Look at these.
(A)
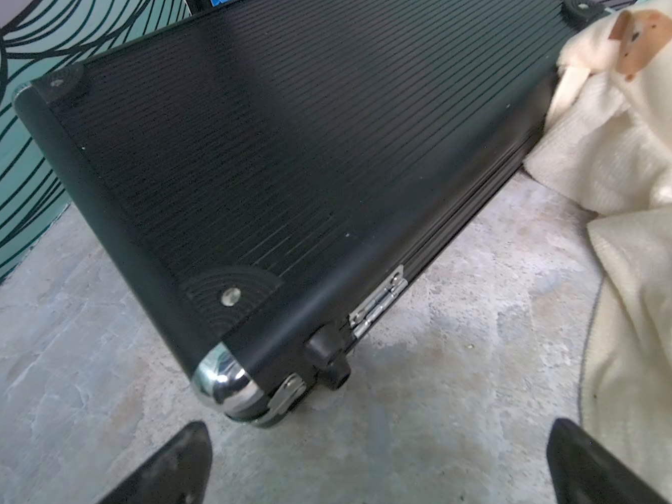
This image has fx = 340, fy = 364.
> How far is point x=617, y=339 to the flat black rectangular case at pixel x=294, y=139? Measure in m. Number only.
0.174
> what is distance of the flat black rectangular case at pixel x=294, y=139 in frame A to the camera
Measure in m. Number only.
0.155
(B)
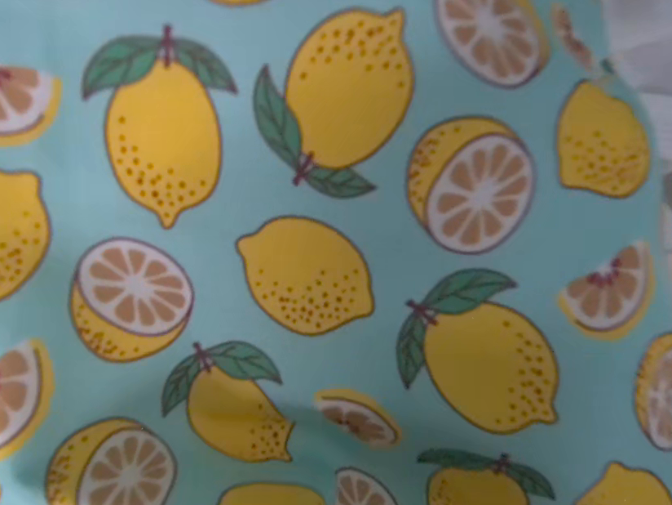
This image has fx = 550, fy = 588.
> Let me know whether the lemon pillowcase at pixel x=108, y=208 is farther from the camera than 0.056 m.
yes
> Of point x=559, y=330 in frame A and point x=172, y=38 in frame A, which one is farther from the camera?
point x=172, y=38 in frame A
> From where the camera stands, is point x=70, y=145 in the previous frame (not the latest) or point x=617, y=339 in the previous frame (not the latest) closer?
point x=617, y=339 in the previous frame (not the latest)
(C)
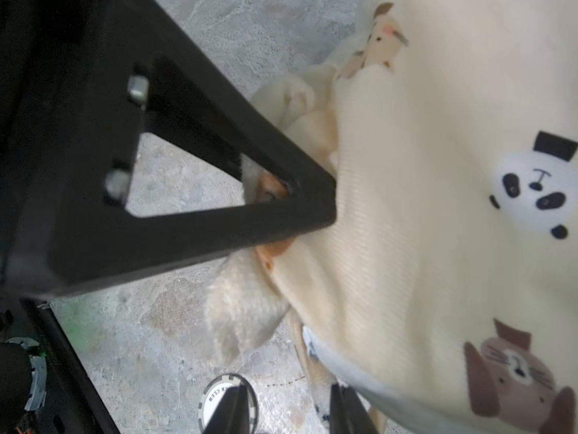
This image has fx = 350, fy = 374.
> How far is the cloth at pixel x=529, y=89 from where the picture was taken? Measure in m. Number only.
0.141
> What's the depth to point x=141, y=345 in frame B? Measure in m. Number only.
0.099
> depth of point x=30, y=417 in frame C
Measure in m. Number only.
0.257
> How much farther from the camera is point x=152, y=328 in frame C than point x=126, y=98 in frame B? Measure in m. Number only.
0.180
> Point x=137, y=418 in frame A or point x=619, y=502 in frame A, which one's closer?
point x=619, y=502 in frame A
